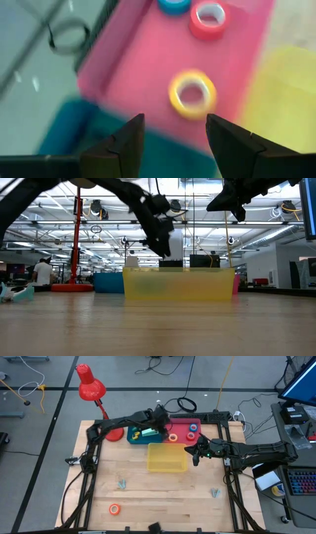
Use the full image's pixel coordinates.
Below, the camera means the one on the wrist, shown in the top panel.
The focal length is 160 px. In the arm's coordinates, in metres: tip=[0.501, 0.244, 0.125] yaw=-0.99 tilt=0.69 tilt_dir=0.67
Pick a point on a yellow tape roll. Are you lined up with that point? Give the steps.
Yellow tape roll: at (192, 93)
Going straight down, the gripper lands at: (173, 132)
Offset right in the image ≈ 0.029 m
Offset up in the image ≈ 0.052 m
Image right, in the arm's axes = (cos(yaw), sin(yaw)) = (cos(-0.99), sin(-0.99)) = (0.549, -0.836)
Image up, in the arm's axes = (-sin(yaw), cos(yaw)) = (0.836, 0.549)
Move = offset right × image right + offset up × image up = 0.029 × (0.549, -0.836) + 0.052 × (0.836, 0.549) = (0.059, 0.004) m
Goal = tip + move = (0.501, 0.244) + (0.059, 0.004) = (0.560, 0.248) m
Distance to move = √(0.059² + 0.004²) = 0.059 m
Lined up (within 0.02 m)? 0.059 ≥ 0.02, so no
